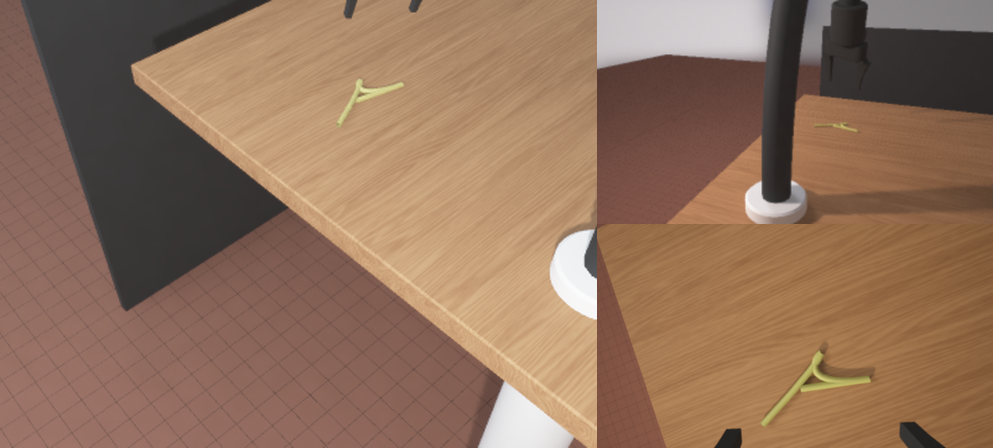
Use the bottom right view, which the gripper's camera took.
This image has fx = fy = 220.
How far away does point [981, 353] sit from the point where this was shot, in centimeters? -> It's 18.8 centimeters away.
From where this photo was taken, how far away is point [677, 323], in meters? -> 0.227 meters.
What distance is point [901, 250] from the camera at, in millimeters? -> I'd say 203 millimeters.
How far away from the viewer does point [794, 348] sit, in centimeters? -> Point [794, 348] sits about 21.0 centimeters away.
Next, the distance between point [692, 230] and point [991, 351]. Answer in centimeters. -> roughly 30.1 centimeters
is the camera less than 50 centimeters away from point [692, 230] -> Yes
